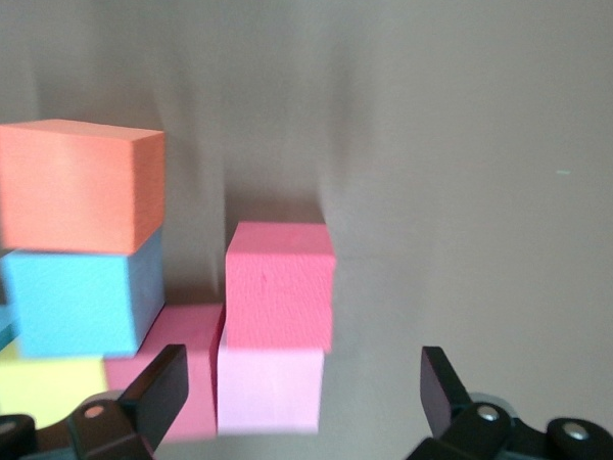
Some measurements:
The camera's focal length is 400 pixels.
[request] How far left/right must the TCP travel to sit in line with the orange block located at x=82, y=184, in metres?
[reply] 0.112 metres to the left
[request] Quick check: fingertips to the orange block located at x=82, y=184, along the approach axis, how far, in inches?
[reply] Around 1.4 inches
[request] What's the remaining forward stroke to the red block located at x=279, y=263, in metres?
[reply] Around 0.045 metres
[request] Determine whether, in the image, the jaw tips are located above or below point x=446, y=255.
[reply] Below
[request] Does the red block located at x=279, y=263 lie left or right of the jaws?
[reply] Left
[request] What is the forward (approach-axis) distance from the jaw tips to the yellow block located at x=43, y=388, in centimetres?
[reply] Around 5.0 centimetres
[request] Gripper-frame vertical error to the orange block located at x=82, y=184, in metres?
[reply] 0.076 metres up
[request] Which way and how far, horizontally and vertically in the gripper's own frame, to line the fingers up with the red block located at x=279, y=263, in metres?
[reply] 0.016 metres to the left, 0.036 metres up
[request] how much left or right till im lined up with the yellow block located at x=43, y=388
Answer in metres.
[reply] 0.148 metres to the left
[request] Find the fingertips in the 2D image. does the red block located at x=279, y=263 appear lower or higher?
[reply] Higher
